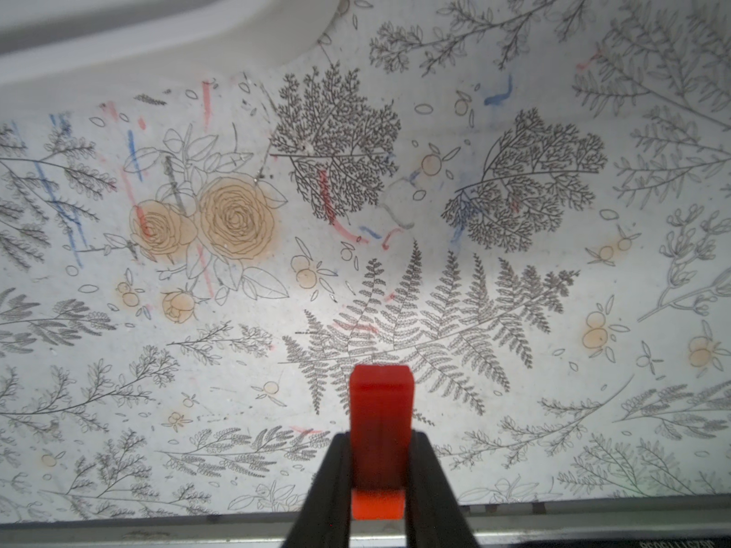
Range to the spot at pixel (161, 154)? 0.151 m.
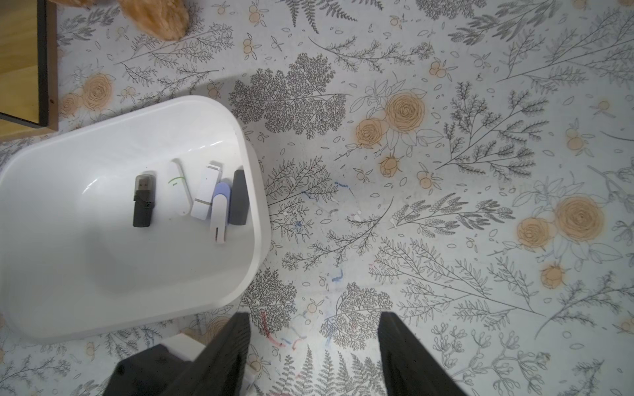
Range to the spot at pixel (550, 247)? 0.205 m.
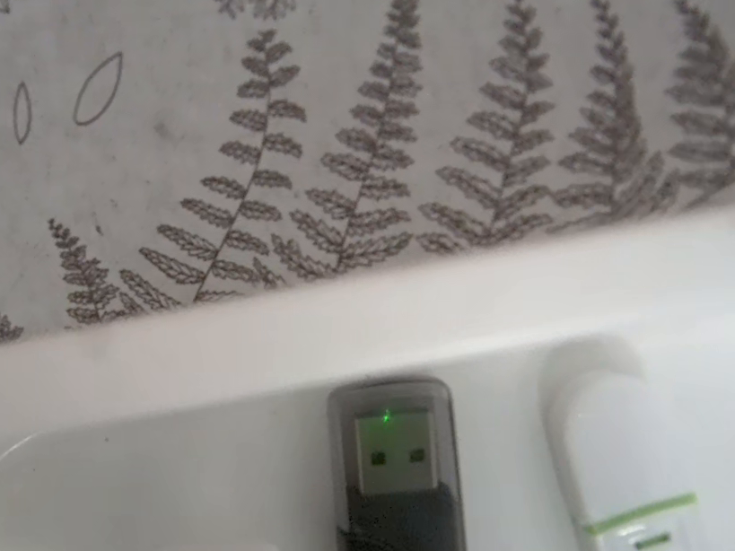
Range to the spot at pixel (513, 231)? 0.101 m.
